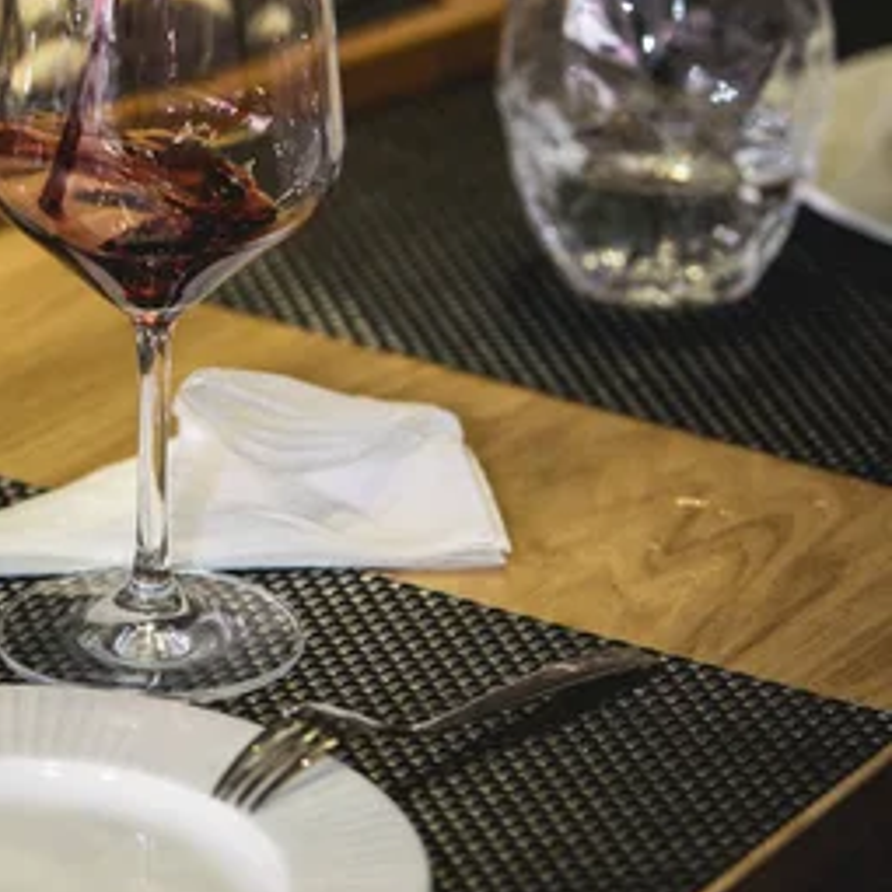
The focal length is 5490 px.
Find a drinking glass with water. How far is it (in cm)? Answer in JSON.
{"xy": [666, 85], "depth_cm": 147.5}
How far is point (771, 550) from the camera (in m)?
1.334
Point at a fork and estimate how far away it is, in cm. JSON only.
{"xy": [348, 722], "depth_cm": 122.3}
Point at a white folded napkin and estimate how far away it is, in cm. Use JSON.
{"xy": [260, 494], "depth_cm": 133.6}
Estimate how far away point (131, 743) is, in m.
1.193
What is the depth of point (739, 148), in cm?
147.7
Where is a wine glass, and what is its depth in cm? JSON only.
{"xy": [155, 131], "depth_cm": 123.3}
